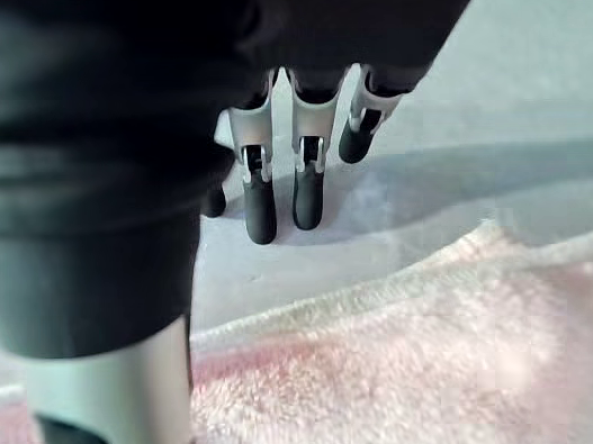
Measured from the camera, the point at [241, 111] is 12.3 cm away.
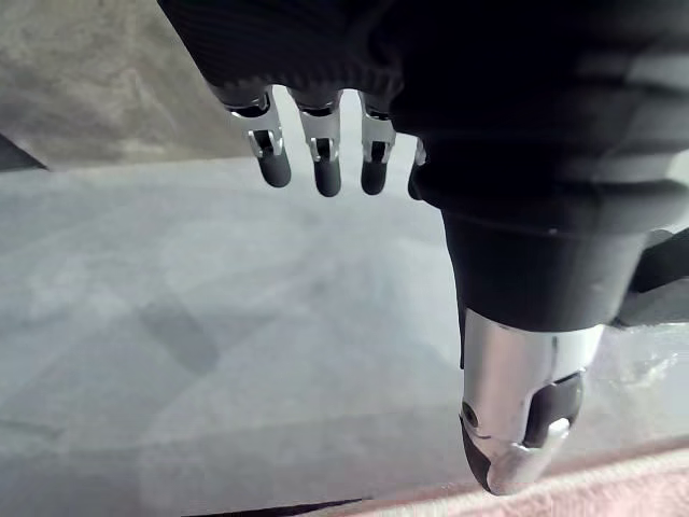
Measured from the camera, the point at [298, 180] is 19.6 cm away.
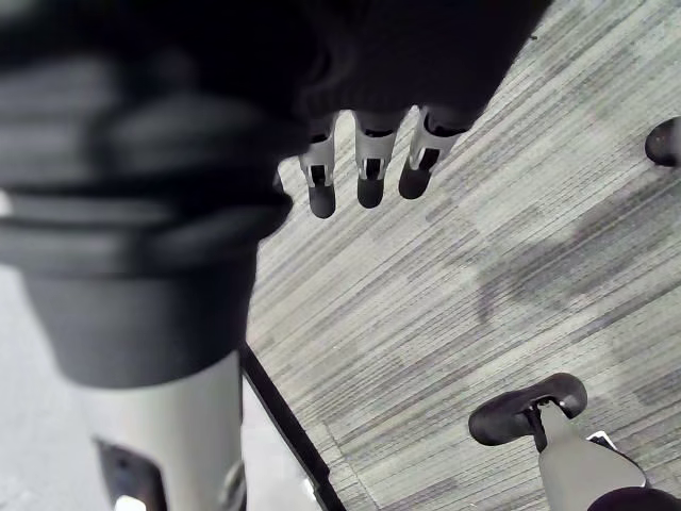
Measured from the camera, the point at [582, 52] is 48.2 cm away.
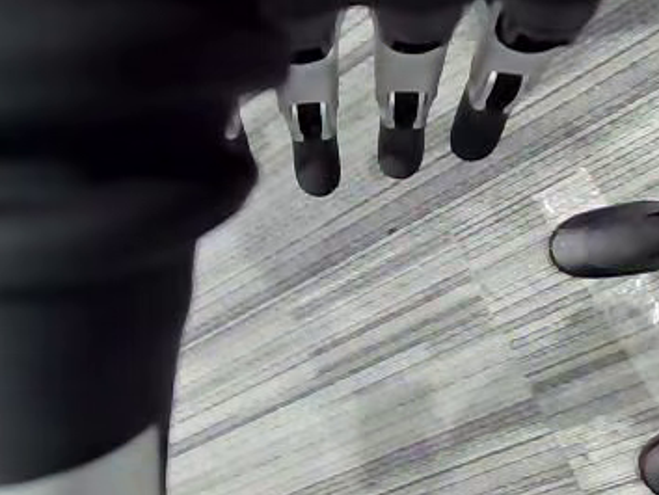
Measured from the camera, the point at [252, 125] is 73.8 cm away.
